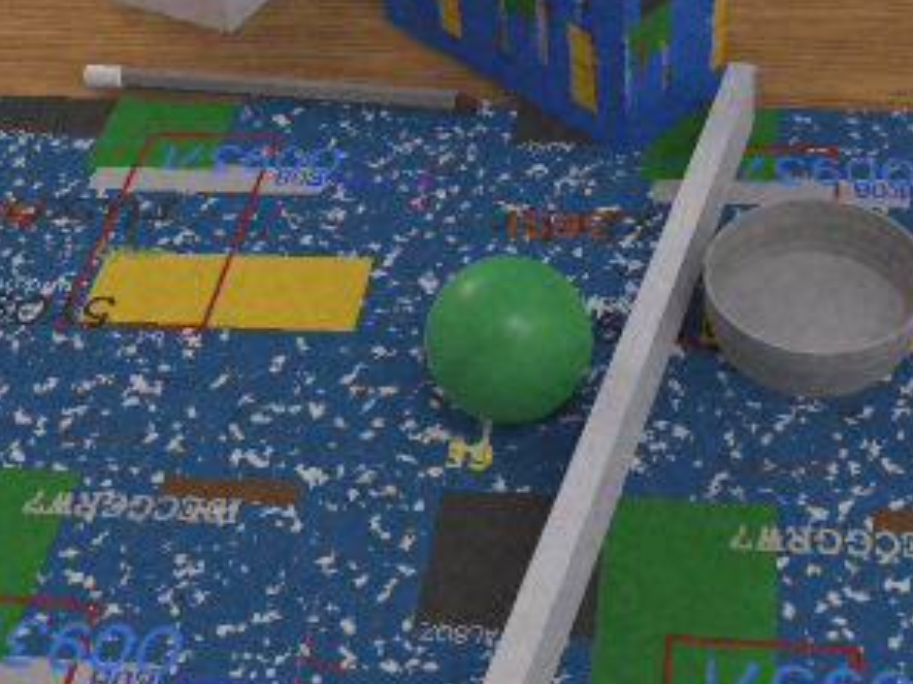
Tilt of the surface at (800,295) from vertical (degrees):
90 degrees
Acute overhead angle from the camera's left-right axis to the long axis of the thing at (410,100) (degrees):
14 degrees
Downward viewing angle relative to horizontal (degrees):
46 degrees
